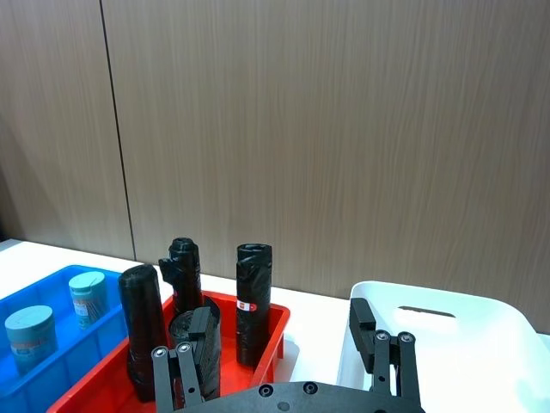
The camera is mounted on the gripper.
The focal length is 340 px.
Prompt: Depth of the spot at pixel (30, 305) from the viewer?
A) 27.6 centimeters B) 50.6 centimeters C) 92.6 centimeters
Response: B)

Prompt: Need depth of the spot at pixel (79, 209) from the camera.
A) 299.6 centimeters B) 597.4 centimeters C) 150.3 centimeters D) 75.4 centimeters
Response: D)

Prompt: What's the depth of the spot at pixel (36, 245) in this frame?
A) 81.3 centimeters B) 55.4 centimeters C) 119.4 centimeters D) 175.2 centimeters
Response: A)

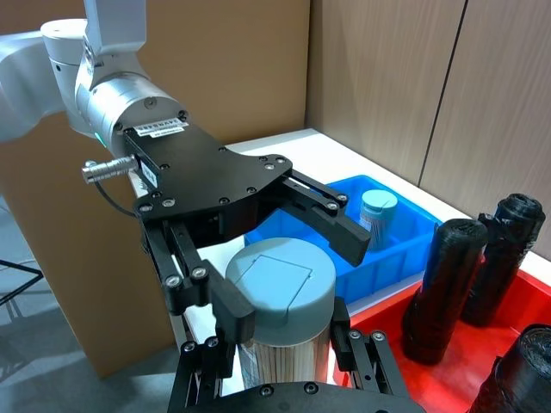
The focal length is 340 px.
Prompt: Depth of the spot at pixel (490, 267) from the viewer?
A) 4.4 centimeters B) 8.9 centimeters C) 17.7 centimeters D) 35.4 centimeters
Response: D)

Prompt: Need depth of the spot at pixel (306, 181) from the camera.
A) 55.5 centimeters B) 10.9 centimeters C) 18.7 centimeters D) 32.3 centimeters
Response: C)

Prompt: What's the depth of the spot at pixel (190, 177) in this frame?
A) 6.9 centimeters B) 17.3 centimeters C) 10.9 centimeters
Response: B)

